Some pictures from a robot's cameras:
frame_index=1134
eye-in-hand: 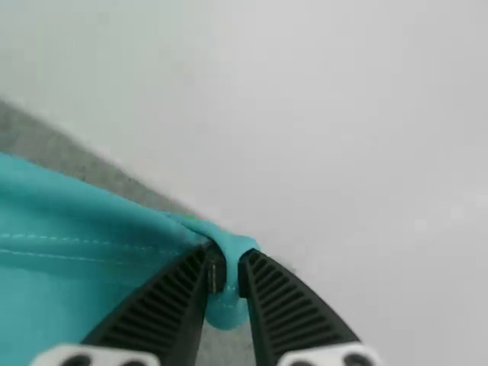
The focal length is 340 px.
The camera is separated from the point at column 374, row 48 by 28cm.
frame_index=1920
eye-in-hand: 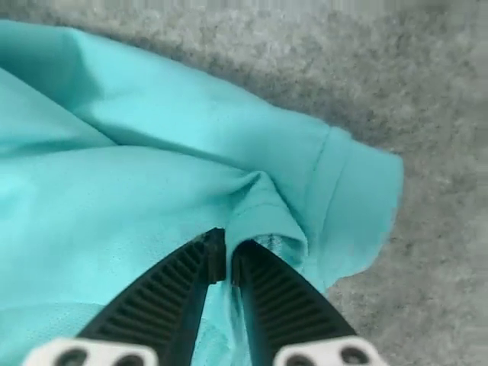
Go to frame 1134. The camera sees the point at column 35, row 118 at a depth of 32cm.
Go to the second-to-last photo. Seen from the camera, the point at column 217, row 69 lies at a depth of 29cm.
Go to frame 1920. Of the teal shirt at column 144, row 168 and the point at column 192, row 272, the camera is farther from the teal shirt at column 144, row 168.
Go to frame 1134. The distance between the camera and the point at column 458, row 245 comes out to 42cm.
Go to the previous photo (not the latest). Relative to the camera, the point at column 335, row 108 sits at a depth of 32cm.
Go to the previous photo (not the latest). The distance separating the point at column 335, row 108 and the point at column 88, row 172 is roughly 25cm.
